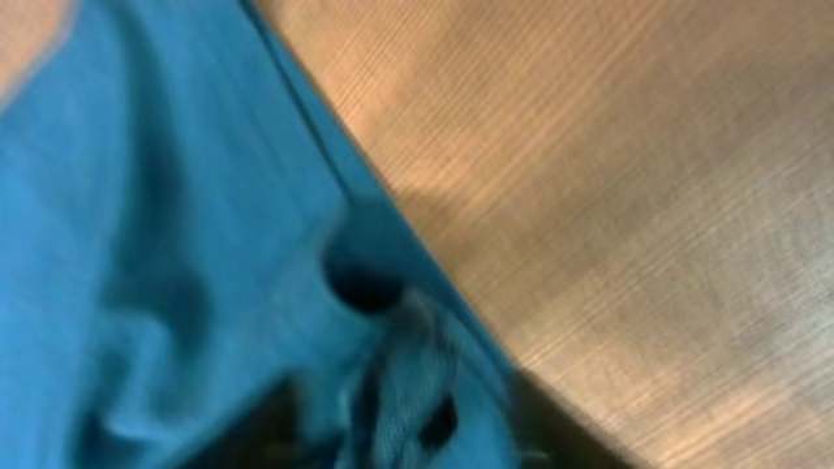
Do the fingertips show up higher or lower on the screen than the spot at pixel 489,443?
higher
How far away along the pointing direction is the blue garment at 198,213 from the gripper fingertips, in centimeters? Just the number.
9.0
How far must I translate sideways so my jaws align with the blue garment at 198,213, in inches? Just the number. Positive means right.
-3.5
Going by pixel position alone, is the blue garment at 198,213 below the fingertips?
no
